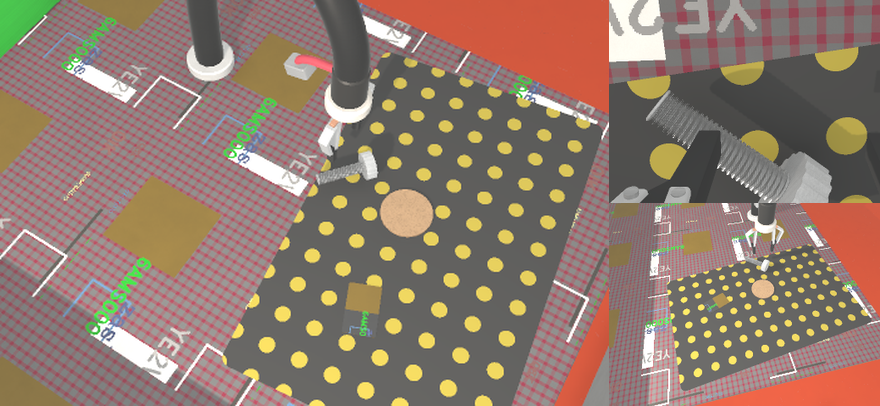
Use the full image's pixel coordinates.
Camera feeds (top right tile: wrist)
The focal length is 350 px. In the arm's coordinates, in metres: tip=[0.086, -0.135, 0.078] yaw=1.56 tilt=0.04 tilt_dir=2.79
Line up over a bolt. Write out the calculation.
Bolt: pixel (781, 189)
Spot straight below the gripper: (790, 99)
Gap right in the image ≈ -0.005 m
Gap up in the image ≈ -0.039 m
Image right, in the arm's axes = (cos(yaw), sin(yaw)) = (cos(1.56), sin(1.56)) = (0.011, 1.000)
Image up, in the arm's axes = (-sin(yaw), cos(yaw)) = (-1.000, 0.011)
Move = gap right × image right + gap up × image up = -0.005 × (0.011, 1.000) + (-0.039) × (-1.000, 0.011) = (0.039, -0.005) m
New position = tip + move = (0.086, -0.135) + (0.039, -0.005) = (0.125, -0.140) m
Length of the move = √(0.039² + (-0.005)²) = 0.039 m
Lined up to begin with (within 0.02 m)? 0.039 ≥ 0.02, so no
